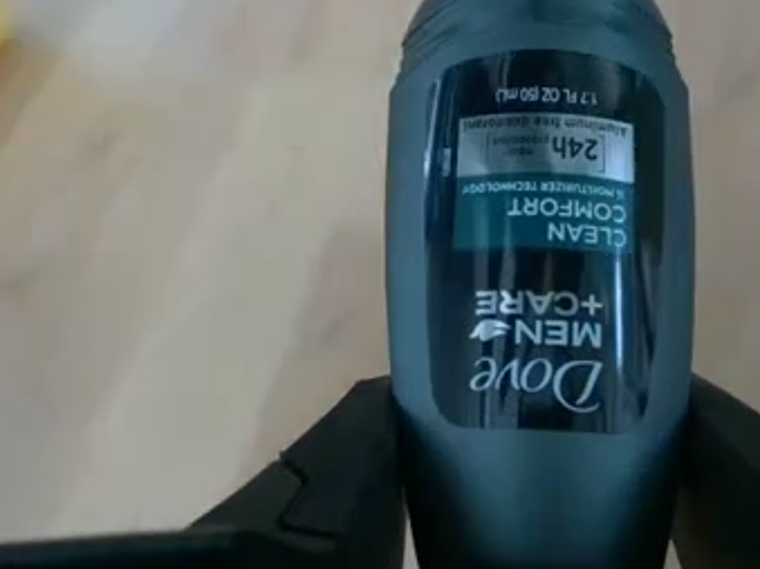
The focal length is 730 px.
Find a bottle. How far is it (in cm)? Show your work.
Position in the image: (539, 128)
Edge pixels: (388, 278), (691, 278)
Size in the image = 691 − 388 = 303 px
Physical size ≈ 3.9 cm
Distance from the camera = focal length × physical size / size in the image = 730 × 3.9 / 303 = 9.4 cm
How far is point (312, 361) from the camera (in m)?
0.182
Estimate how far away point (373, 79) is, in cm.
21.9
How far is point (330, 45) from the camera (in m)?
0.230
